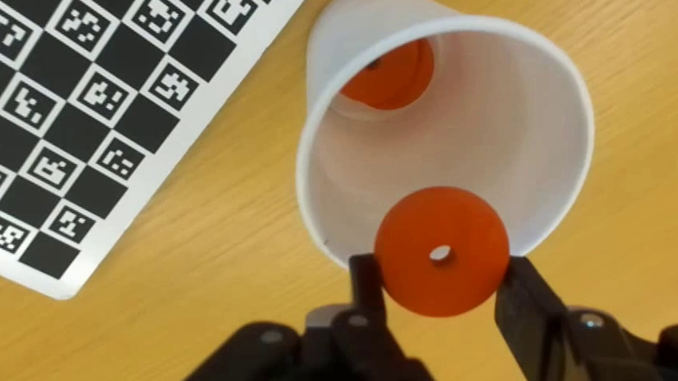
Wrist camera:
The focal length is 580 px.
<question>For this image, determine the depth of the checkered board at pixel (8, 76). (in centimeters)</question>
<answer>About 22.5 cm.</answer>
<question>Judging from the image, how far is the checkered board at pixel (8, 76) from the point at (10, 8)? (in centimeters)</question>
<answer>About 2.6 cm.</answer>
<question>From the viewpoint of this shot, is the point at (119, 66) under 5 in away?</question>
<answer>No.</answer>
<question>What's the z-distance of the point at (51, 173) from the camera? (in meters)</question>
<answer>About 0.245 m.</answer>
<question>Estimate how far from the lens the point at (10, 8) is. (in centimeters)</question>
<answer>About 21.4 cm.</answer>
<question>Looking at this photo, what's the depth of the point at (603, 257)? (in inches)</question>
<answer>About 13.8 in.</answer>
